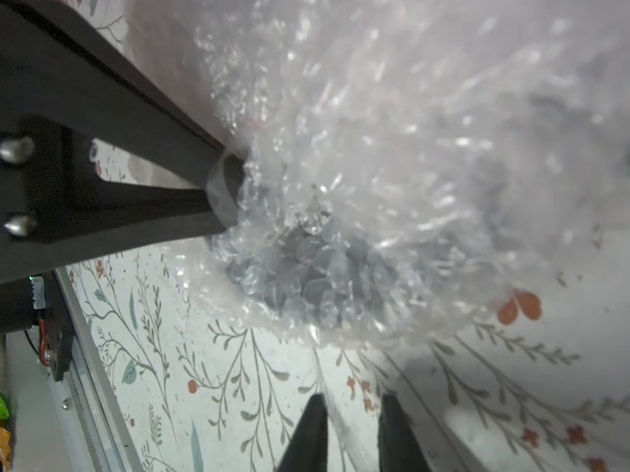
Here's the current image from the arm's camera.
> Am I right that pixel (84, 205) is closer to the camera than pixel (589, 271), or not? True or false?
false
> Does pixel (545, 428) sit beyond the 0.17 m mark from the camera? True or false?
false
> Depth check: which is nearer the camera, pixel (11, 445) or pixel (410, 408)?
pixel (410, 408)
